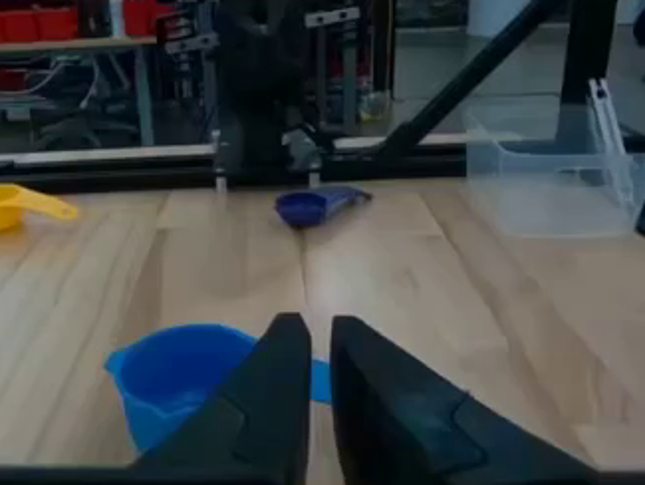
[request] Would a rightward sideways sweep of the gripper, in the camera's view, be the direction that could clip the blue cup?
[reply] No.
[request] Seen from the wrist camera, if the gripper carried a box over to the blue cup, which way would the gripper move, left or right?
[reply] Left.
